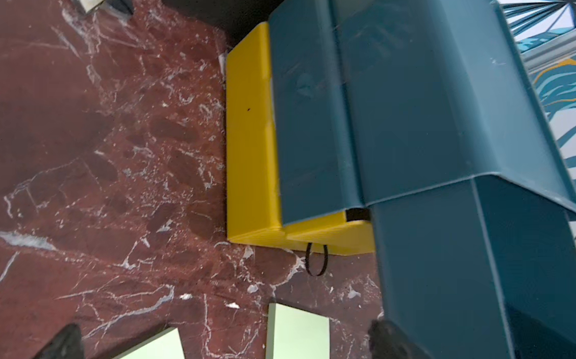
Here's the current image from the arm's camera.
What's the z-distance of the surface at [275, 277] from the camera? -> 37.1 centimetres
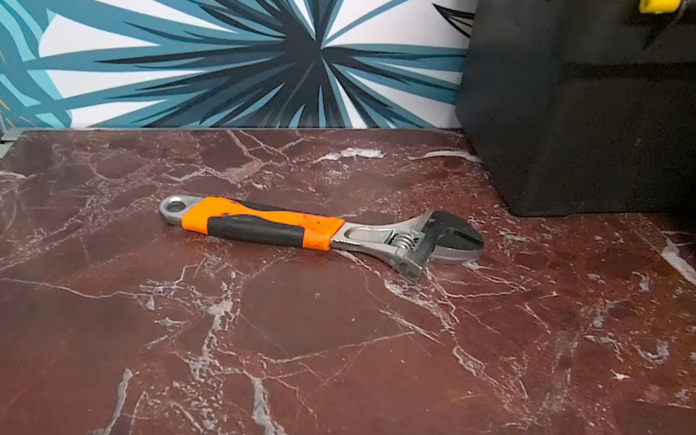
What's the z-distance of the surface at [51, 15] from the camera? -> 37.2 centimetres
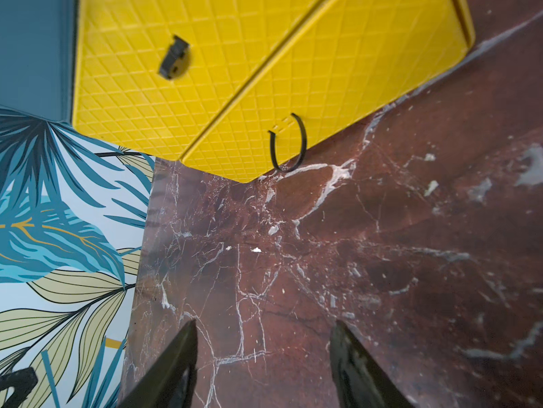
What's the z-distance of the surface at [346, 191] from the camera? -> 15.5 centimetres
